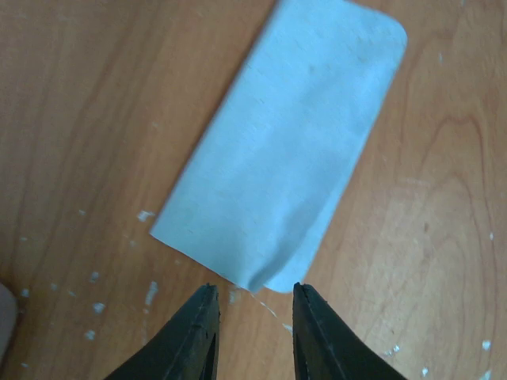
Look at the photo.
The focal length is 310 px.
[request] Quick check: fingertips to the light blue cloth near (249, 209), along the approach axis, how far? Give it in mm.
[reply] 52 mm
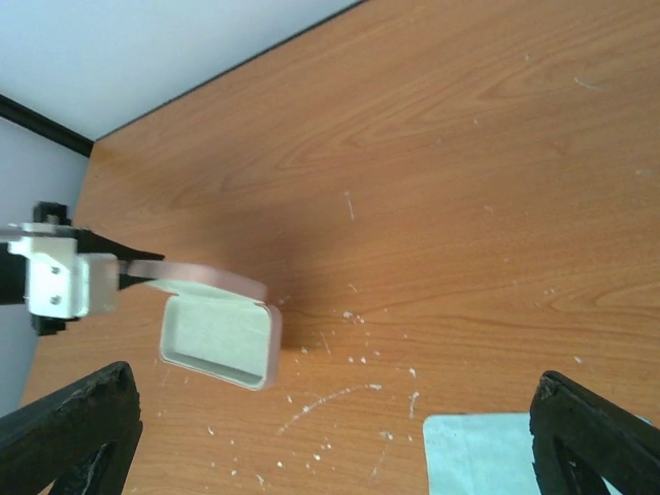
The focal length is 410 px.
[request] Quick check: fingertips to the light blue cloth near (480, 454), along the approach axis, how far? Give it in mm.
[reply] 110 mm
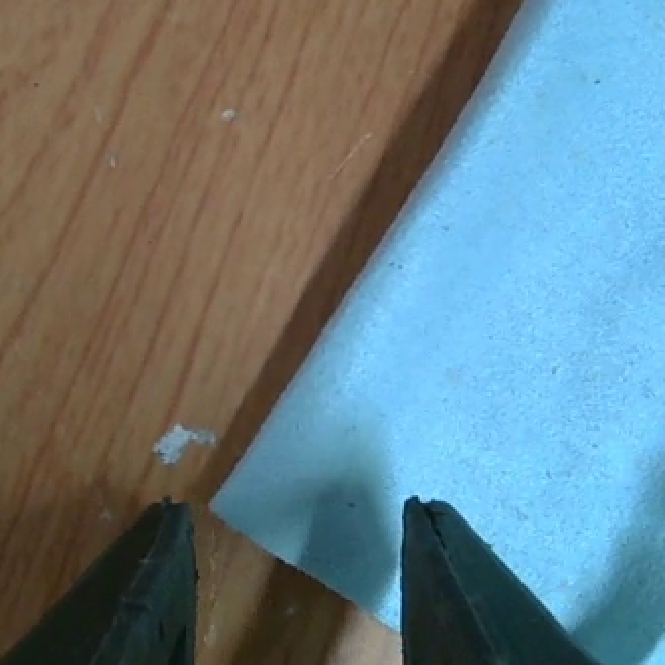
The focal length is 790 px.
[request] Quick check: fingertips to the soft light-blue cloth near (568, 350), along the approach axis, how far? Give it in mm.
[reply] 23 mm
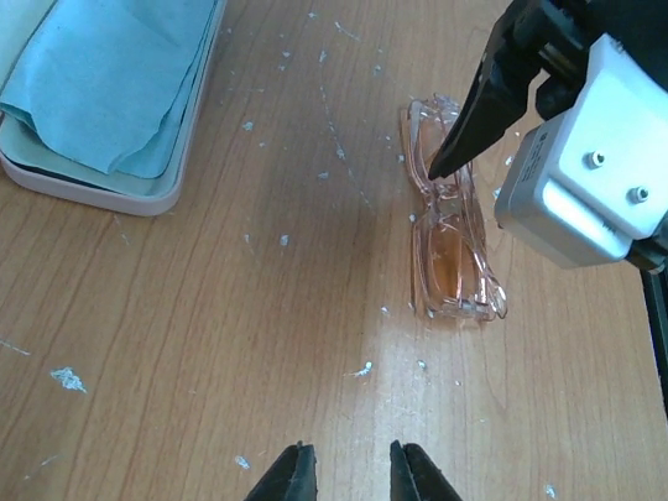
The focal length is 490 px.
[request] Quick check: fingertips to the soft light-blue cloth near (102, 79), along the approach axis, how far? Give it in mm.
[reply] 166 mm
